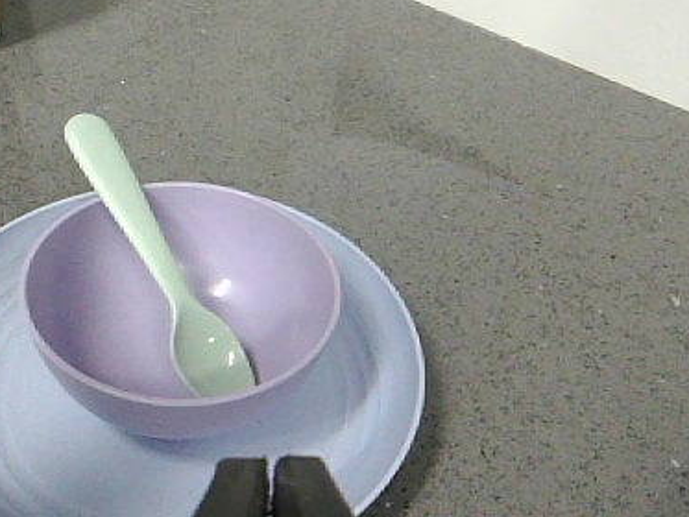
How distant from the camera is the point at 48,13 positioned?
63.3cm

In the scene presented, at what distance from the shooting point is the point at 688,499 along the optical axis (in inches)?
15.65

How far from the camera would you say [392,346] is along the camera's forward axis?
1.338ft

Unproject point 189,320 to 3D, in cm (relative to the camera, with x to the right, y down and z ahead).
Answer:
(-6.7, 2.7, 39.1)

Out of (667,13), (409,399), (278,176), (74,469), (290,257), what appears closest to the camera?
(74,469)

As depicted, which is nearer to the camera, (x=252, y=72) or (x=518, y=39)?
(x=252, y=72)

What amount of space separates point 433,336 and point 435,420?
52 mm

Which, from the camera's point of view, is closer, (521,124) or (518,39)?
(521,124)

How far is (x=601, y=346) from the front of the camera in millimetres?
459

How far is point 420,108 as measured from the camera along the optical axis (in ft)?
1.98

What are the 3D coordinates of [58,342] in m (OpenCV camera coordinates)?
(-0.117, 0.034, 0.367)

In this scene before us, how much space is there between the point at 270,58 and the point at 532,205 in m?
0.21

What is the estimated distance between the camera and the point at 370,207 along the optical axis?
51.9 cm

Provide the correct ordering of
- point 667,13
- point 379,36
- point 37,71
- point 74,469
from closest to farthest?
point 74,469 < point 37,71 < point 667,13 < point 379,36

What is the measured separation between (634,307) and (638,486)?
11.5 cm

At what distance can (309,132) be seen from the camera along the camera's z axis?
22.34 inches

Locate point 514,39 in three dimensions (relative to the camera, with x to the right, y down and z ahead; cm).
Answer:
(12.2, -15.8, 68.7)

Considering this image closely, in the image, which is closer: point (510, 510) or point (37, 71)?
point (510, 510)

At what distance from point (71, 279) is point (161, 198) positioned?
57mm

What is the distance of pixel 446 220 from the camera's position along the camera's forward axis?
519mm

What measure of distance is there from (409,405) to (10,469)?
161 millimetres

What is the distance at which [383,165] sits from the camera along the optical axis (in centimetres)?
55.1

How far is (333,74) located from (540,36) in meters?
0.16
